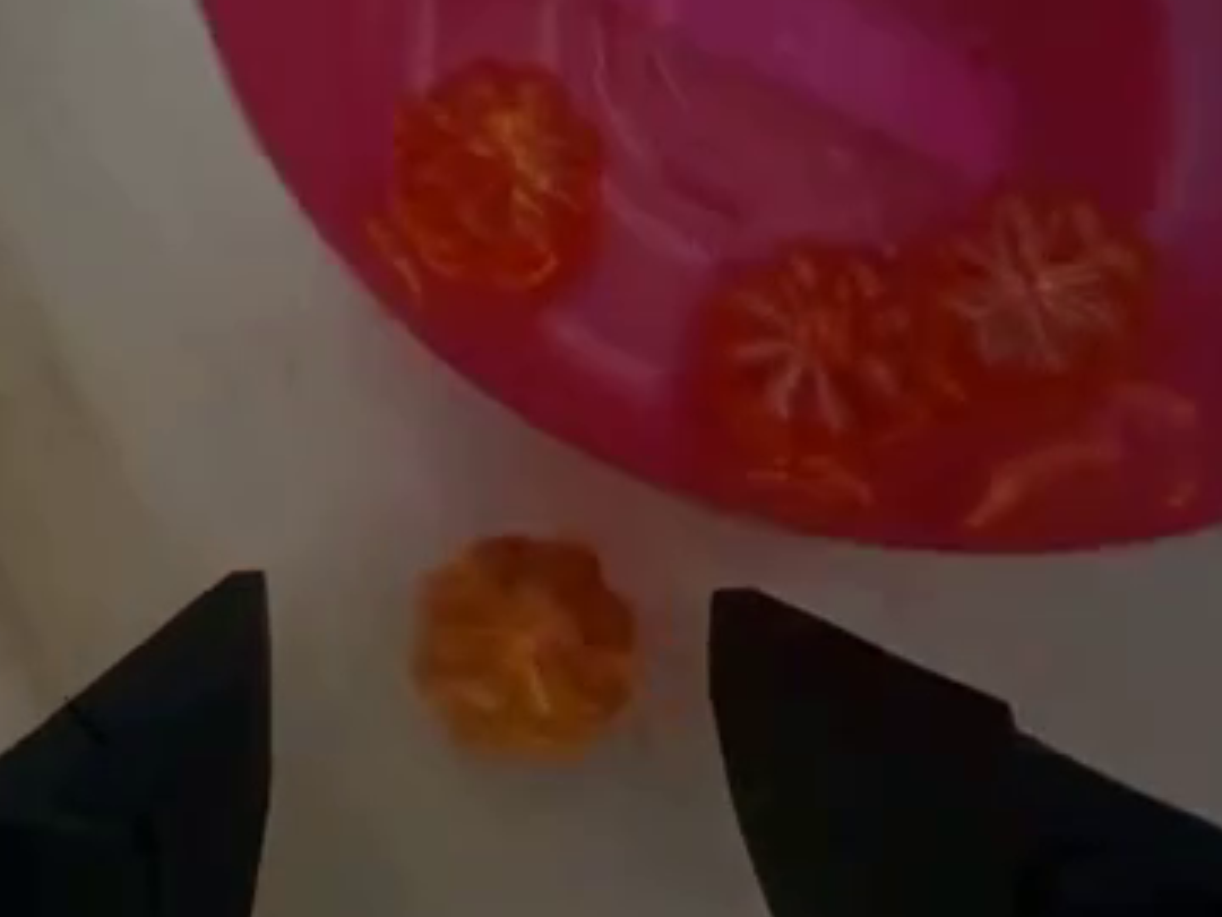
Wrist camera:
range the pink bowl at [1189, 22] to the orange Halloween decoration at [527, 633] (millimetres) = 101
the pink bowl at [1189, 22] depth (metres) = 0.122
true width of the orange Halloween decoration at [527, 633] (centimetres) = 2.2
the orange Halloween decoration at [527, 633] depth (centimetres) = 11.3
